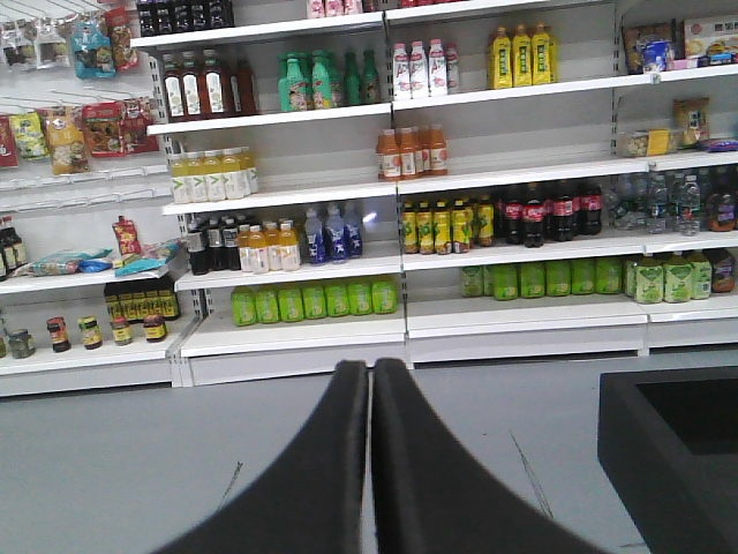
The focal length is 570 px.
(1) please estimate depth for the point at (x=110, y=374)
Measure in meters. Format: JSON
Solution: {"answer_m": 2.22}
(2) How far off is the point at (x=453, y=326) from whoever took this picture? Measure in meters. Format: JSON
Solution: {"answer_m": 2.15}
(3) Find the distance between the point at (x=110, y=374) and the point at (x=479, y=176). Measure in meters. Format: JSON
Solution: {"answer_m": 1.61}
(4) For the point at (x=149, y=259) and the point at (x=397, y=511), which is farther from the camera? Format: JSON
Solution: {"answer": "point at (x=149, y=259)"}
